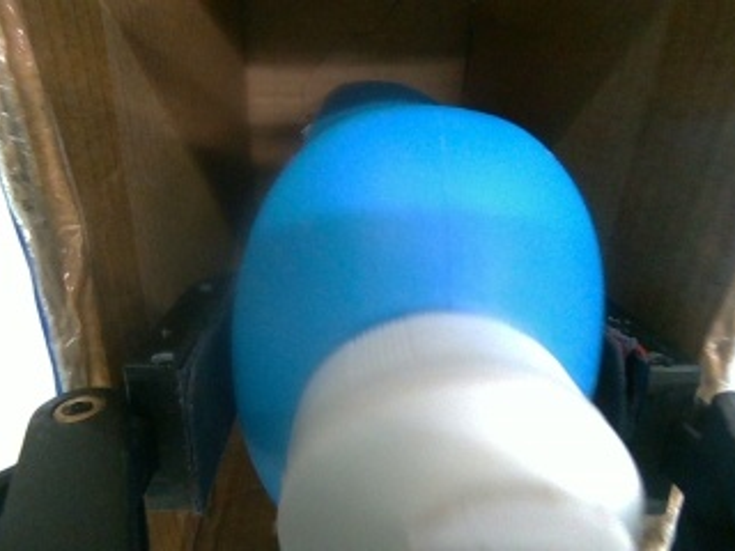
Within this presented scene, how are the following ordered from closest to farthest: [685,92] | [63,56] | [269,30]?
[63,56] < [685,92] < [269,30]

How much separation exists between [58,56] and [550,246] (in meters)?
0.072

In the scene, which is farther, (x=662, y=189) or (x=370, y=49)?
(x=370, y=49)

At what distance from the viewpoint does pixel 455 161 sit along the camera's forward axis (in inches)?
2.86

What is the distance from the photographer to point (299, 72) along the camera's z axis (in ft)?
0.735

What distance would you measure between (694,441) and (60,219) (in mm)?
101

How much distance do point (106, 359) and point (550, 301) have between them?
0.068 metres

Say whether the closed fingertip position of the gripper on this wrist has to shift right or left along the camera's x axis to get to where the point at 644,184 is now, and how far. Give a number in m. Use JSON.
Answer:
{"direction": "right", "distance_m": 0.053}

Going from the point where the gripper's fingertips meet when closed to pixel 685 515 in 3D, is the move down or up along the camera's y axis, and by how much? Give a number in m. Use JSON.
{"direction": "down", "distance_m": 0.026}

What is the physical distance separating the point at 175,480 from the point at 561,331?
0.062m

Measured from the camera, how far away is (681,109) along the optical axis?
94 millimetres

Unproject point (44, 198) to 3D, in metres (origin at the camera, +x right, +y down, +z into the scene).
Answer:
(-0.051, -0.012, 0.075)

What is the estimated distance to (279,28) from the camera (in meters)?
0.216

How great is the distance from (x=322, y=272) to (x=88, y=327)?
0.035 m

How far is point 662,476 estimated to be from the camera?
0.078 m

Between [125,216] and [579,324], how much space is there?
0.075 m

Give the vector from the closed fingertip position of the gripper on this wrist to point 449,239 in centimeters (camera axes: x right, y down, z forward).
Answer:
(0.9, -1.3, -4.3)

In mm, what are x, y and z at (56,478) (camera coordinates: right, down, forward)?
(-36, 23, 54)

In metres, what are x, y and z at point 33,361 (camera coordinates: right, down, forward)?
(-0.214, 0.055, 0.305)

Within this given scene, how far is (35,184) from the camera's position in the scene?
0.242 ft

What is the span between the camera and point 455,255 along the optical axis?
71 mm

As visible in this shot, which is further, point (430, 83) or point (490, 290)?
point (430, 83)

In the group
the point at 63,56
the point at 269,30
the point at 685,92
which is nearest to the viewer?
the point at 63,56

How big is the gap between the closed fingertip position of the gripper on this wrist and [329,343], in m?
0.043

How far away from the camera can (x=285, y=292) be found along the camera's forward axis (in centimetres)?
7.4

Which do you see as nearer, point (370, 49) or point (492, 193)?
point (492, 193)

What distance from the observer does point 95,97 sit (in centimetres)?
7.1
